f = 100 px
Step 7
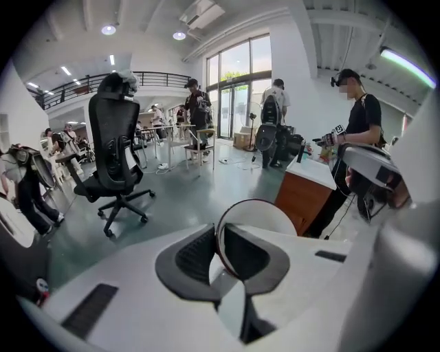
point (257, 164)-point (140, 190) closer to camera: Point (140, 190)
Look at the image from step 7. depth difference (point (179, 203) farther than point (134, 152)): 0.3 metres
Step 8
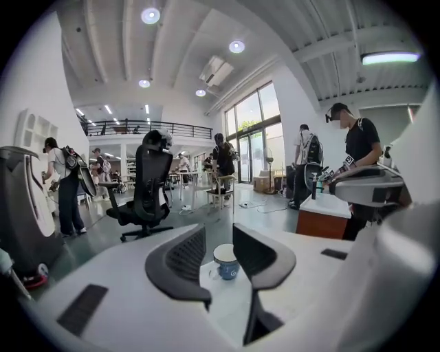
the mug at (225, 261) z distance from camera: 0.2 metres
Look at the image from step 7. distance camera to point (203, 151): 1.5 metres
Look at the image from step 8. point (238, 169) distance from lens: 5.7 metres
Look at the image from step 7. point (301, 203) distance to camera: 0.7 metres
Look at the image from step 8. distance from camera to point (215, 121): 6.8 metres
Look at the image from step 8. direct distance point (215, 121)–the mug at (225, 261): 7.7 metres
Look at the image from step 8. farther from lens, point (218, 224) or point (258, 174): Point (258, 174)
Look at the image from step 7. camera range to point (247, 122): 4.0 metres
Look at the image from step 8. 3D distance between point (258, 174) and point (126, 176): 6.5 metres
